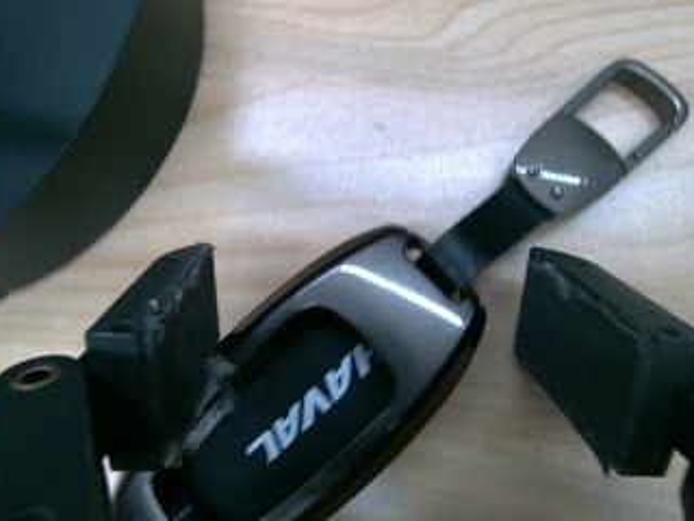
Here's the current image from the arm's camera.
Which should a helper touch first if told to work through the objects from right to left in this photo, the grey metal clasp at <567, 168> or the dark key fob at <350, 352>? The grey metal clasp
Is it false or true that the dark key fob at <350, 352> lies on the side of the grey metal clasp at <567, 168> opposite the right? True
